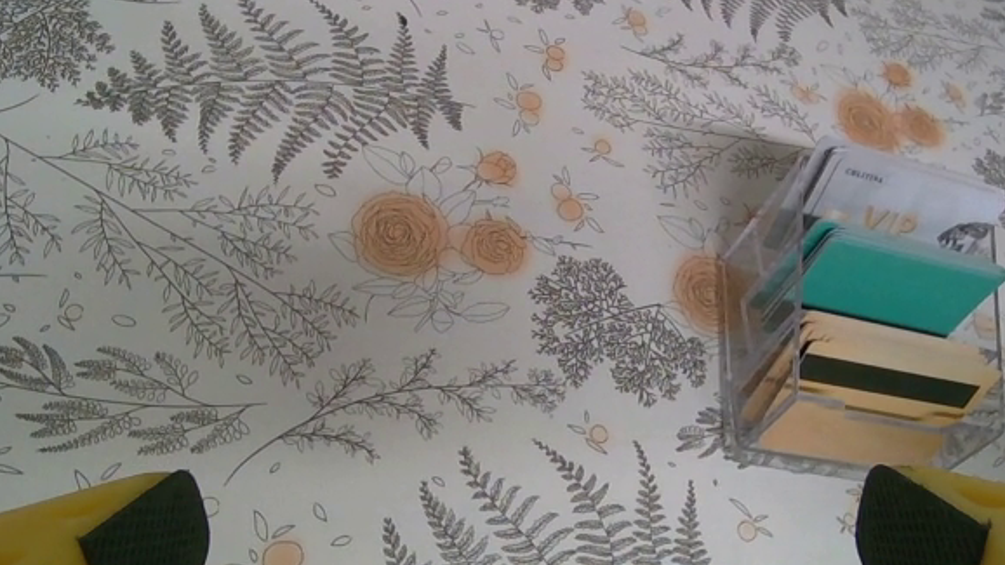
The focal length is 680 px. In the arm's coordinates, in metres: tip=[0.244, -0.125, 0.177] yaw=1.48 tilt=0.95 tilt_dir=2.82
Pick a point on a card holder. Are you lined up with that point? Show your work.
Card holder: at (798, 414)
Spot straight below the gripper: (382, 556)
Gap right in the image ≈ 0.157 m
Gap up in the image ≈ 0.051 m
Image right, in the arm's axes = (cos(yaw), sin(yaw)) = (cos(1.48), sin(1.48)) = (0.091, 0.996)
Image up, in the arm's axes = (-sin(yaw), cos(yaw)) = (-0.996, 0.091)
Move = gap right · image right + gap up · image up = 0.157 · (0.091, 0.996) + 0.051 · (-0.996, 0.091) = (-0.037, 0.161) m
New position = tip + move = (0.244, -0.125) + (-0.037, 0.161) = (0.207, 0.036) m
Length of the move = √((-0.037)² + 0.161²) = 0.165 m
Lined up (within 0.02 m)? 0.165 ≥ 0.02, so no
